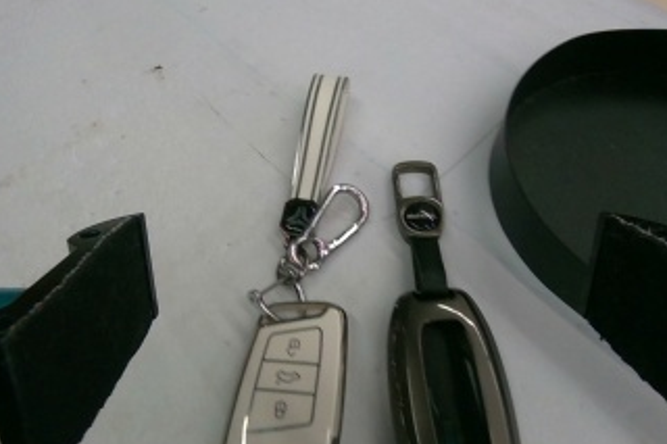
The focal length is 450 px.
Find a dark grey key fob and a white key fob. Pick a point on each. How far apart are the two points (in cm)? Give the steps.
Dark grey key fob: at (449, 392), depth ≈ 15.7 cm
White key fob: at (284, 428), depth ≈ 15.3 cm
Gap in the image plane ≈ 5.8 cm
Depth gap = 15.7 − 15.3 = 0.4 cm
Straight-line distance = √(gap in the image plane² + depth gap²) = √(5.8² + 0.4²) = 5.8 cm
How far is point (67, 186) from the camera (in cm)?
22.5
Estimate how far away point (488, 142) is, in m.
0.23
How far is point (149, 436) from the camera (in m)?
0.17
